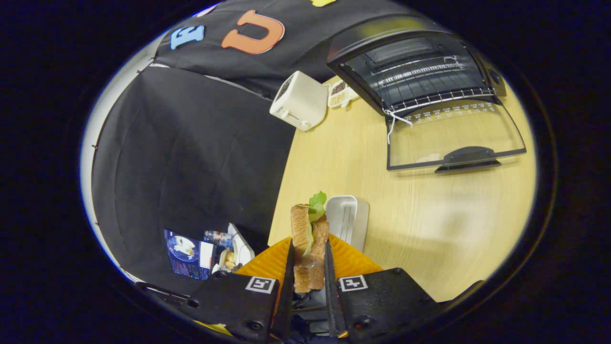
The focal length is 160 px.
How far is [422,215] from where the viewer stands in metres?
0.198

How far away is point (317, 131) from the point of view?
54.2 centimetres

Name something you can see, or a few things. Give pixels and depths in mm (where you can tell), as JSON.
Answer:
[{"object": "orange ribbed plate", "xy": [351, 261], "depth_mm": 92}, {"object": "toaster oven", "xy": [419, 71]}, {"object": "white ridged tray", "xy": [347, 219], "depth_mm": 307}, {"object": "desk", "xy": [430, 210], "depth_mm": 191}, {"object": "sandwich", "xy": [308, 239], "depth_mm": 120}, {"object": "cream pop-up toaster", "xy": [298, 100], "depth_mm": 412}]

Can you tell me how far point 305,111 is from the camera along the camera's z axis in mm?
452

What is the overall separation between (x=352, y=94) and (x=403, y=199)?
15.22 inches

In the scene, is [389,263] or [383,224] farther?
[383,224]

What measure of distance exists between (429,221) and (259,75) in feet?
3.124

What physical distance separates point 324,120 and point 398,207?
1.399 ft

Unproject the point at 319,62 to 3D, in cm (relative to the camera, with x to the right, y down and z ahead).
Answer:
(4.6, -59.8, 51.8)

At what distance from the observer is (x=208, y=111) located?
62.9cm

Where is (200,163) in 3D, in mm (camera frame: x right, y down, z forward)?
(-537, -82, 633)

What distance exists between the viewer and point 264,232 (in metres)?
0.821

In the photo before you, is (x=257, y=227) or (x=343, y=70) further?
(x=257, y=227)

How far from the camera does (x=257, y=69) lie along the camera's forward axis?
23.17 inches

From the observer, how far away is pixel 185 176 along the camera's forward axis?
1.935ft

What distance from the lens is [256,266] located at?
86mm

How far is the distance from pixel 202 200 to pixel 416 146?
862 mm

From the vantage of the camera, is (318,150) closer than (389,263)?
No
